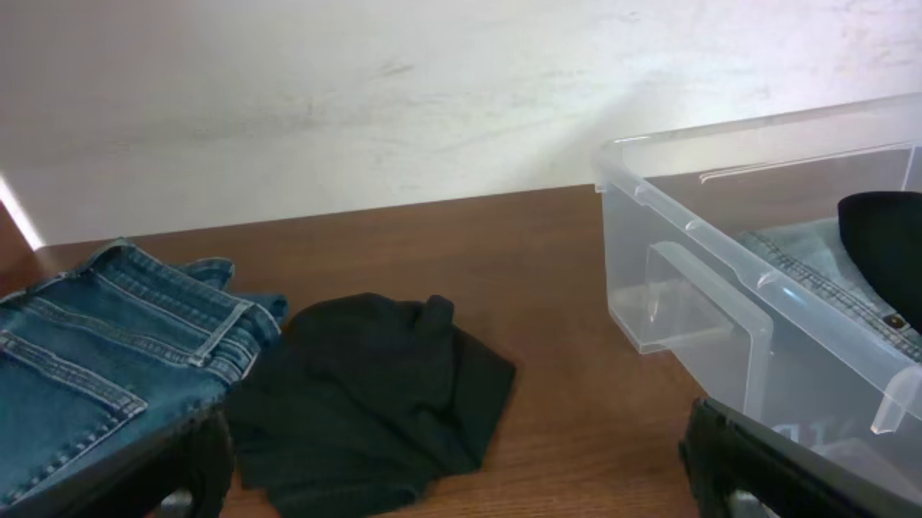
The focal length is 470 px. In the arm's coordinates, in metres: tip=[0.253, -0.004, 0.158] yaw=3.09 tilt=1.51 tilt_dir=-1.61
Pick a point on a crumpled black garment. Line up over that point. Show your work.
Crumpled black garment: pixel (373, 396)
Where the gripper would land: below the image
Gap right in the image ≈ -0.070 m
Gap up in the image ≈ 0.147 m
Image right, in the arm's axes = (cos(yaw), sin(yaw)) = (cos(3.09), sin(3.09)) = (-0.999, 0.052)
Image up, in the arm's axes = (-sin(yaw), cos(yaw)) = (-0.052, -0.999)
Move = gap right · image right + gap up · image up = -0.070 · (-0.999, 0.052) + 0.147 · (-0.052, -0.999) = (0.062, -0.150) m
Goal = tip + move = (0.253, -0.004) + (0.062, -0.150) = (0.315, -0.154) m
Length of the move = √(0.062² + (-0.150)²) = 0.162 m
Lined up before the move (within 0.02 m)? 0.162 ≥ 0.02, so no
